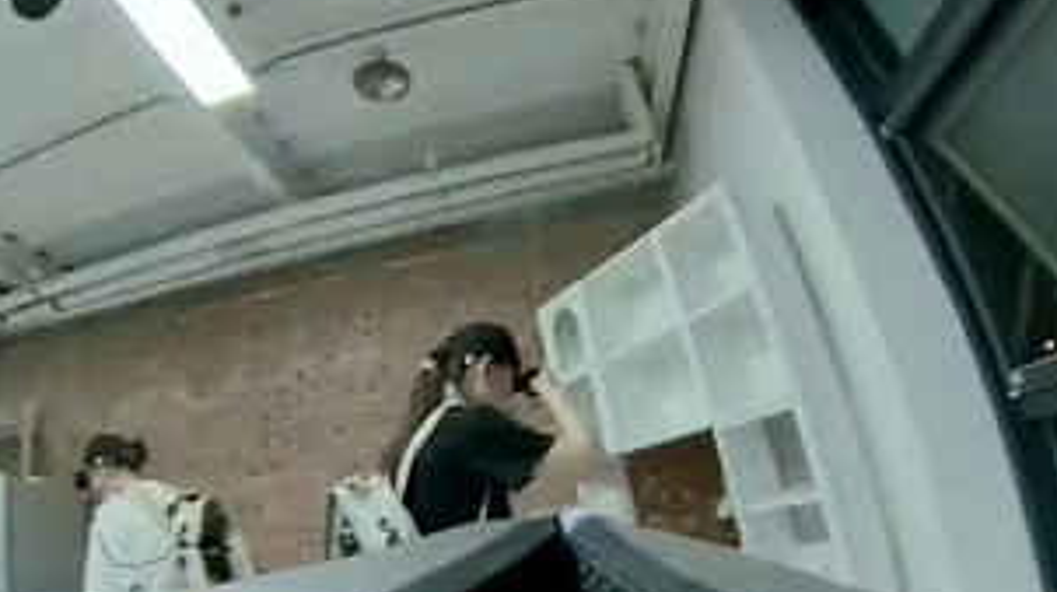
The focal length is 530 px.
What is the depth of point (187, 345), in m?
2.53
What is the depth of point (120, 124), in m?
1.96
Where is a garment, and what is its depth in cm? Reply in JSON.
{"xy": [481, 457], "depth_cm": 101.0}
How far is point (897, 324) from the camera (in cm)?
118.6
